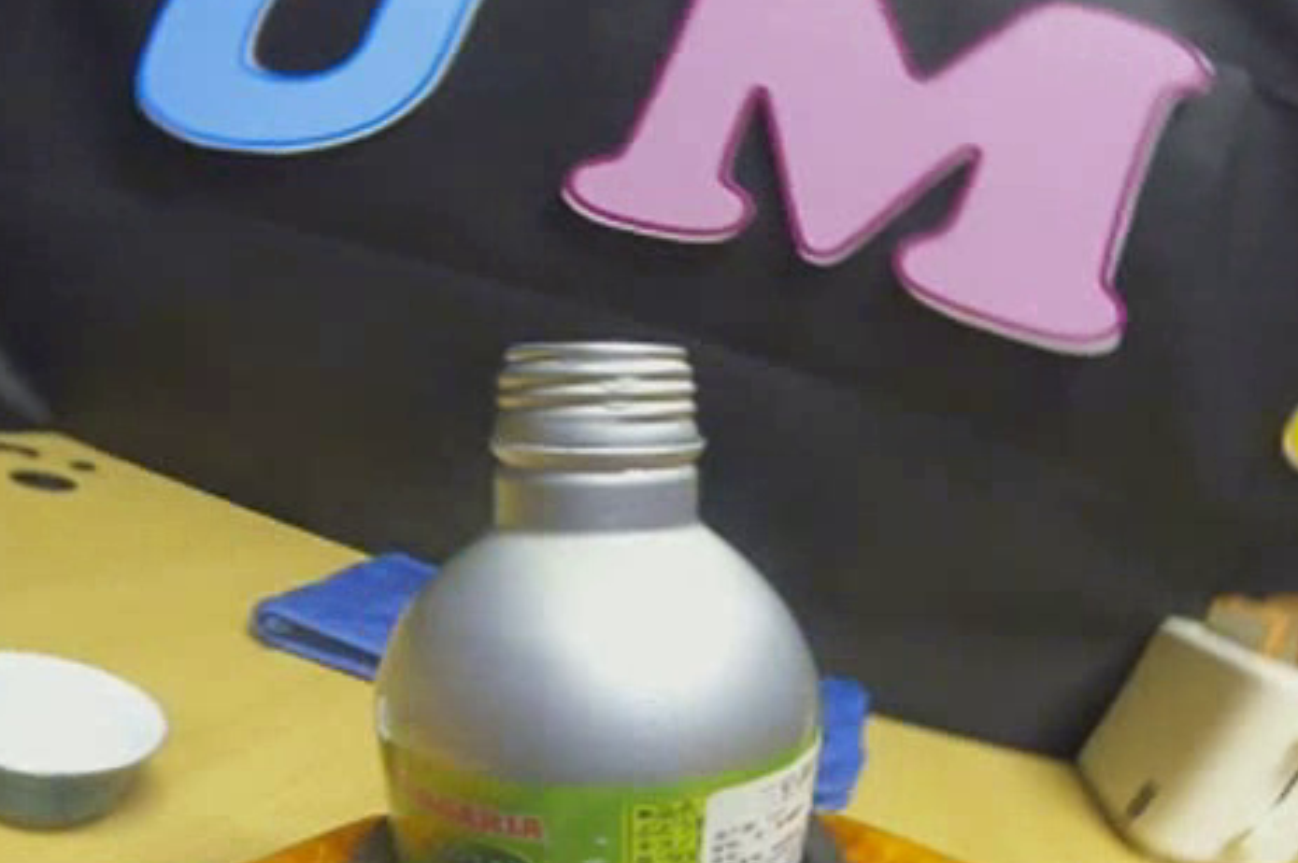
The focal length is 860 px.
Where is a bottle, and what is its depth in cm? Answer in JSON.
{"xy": [595, 788], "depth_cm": 10.3}
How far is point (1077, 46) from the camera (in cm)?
37.2
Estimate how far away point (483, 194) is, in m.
0.512
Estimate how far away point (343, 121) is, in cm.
51.1
